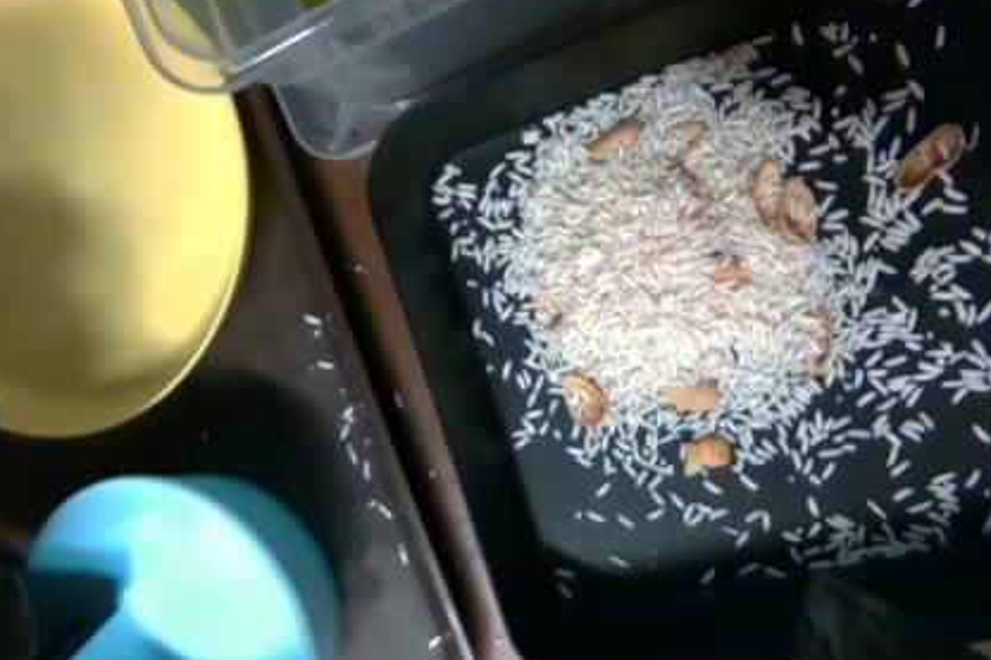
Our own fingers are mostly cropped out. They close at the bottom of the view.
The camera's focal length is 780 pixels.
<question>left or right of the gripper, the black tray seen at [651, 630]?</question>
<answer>right</answer>
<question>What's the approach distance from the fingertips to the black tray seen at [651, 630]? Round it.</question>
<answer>around 13 centimeters</answer>
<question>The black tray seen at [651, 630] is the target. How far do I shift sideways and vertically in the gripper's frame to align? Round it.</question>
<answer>right 8 centimeters, then down 12 centimeters</answer>
